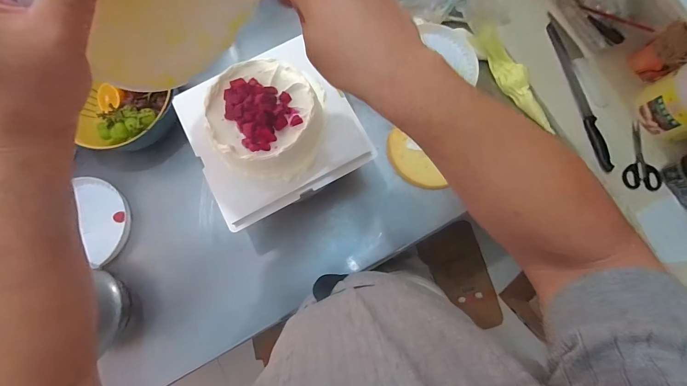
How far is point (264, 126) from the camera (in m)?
0.491
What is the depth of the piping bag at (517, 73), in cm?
69.3
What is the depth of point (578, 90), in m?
0.684
